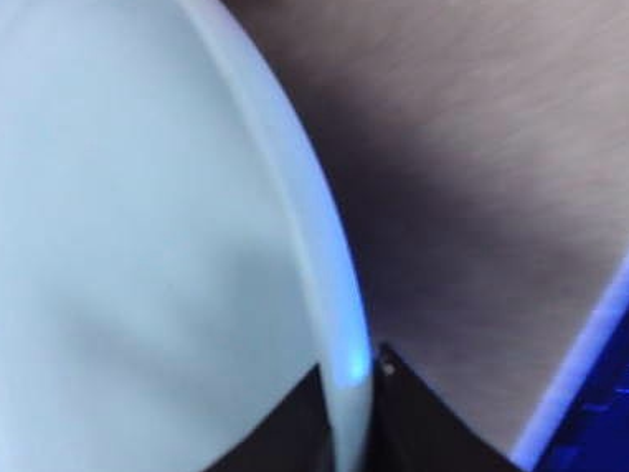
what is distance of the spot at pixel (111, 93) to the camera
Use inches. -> 7.3 inches.
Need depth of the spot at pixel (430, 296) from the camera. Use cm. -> 21.7 centimetres.
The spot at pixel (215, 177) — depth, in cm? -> 16.4 centimetres.
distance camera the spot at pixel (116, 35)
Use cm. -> 17.7 centimetres.
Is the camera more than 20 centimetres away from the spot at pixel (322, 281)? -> No.
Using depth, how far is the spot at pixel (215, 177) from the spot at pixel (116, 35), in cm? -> 4.4 centimetres.
